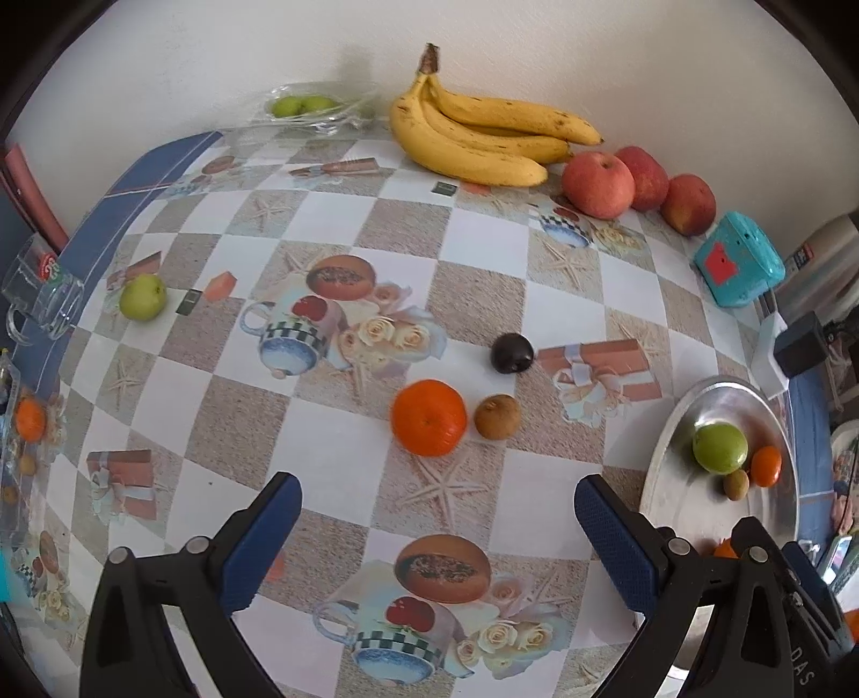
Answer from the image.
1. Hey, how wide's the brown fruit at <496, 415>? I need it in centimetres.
2.5 centimetres.
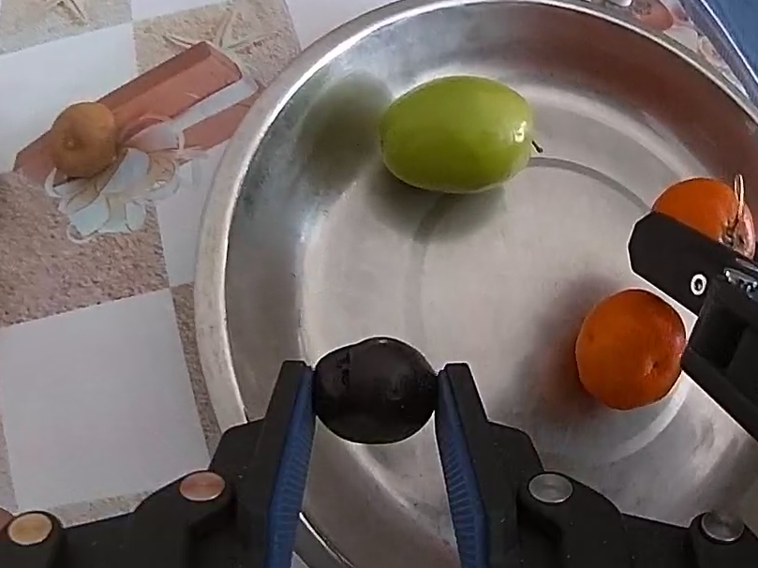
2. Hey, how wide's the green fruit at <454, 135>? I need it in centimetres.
4.9 centimetres.
